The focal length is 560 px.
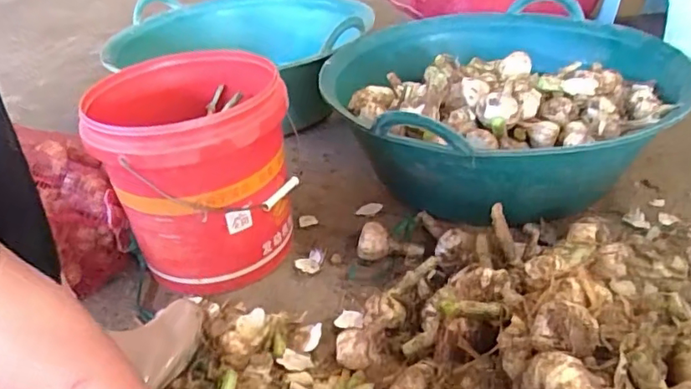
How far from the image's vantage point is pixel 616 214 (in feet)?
2.821

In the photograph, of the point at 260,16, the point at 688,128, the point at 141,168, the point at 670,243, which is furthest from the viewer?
the point at 260,16

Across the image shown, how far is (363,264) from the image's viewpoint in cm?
79.5

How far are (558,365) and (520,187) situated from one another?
1.283 ft

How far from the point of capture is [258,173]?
697mm

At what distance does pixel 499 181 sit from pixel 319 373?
13.28 inches

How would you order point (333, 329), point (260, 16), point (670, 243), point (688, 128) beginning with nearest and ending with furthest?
point (333, 329) → point (670, 243) → point (688, 128) → point (260, 16)

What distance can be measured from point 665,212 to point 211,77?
0.711 metres

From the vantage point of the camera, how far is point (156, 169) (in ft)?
2.064

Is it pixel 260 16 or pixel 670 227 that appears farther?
pixel 260 16

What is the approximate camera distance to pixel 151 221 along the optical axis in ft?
2.291

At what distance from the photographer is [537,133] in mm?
796

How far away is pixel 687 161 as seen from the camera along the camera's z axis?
3.452ft

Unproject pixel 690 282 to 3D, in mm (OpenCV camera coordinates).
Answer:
(427, 109, 711)

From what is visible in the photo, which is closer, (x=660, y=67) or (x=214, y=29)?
(x=660, y=67)

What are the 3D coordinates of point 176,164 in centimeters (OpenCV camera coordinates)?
(-19.0, -3.4, 62.8)

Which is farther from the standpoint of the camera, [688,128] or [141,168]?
[688,128]

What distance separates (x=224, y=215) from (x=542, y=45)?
28.01 inches

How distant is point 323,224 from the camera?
88.5cm

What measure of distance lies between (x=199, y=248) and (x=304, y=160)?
15.40 inches

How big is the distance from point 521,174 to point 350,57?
46.7cm

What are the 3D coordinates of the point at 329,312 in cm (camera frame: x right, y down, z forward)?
(-2.1, 15.1, 72.3)

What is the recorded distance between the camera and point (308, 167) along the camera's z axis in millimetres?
1045
